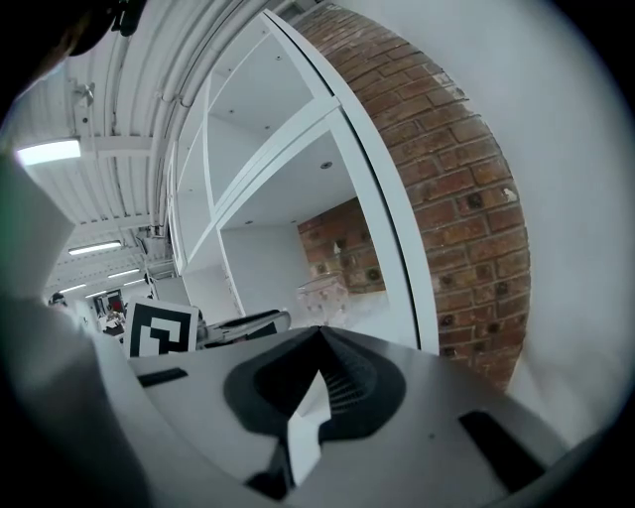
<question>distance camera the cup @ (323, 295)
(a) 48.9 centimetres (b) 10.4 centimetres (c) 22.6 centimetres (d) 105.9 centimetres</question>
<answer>(c) 22.6 centimetres</answer>
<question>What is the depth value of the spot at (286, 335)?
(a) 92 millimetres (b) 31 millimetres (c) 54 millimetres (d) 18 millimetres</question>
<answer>(a) 92 millimetres</answer>
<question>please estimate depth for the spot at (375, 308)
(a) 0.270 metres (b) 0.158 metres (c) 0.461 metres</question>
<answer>(a) 0.270 metres</answer>
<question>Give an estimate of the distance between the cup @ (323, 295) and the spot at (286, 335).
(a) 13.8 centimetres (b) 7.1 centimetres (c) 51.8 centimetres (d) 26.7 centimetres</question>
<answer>(a) 13.8 centimetres</answer>
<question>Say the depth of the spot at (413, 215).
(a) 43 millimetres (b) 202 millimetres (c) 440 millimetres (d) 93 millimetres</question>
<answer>(d) 93 millimetres</answer>
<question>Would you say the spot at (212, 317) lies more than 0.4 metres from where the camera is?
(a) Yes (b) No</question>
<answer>(a) Yes</answer>
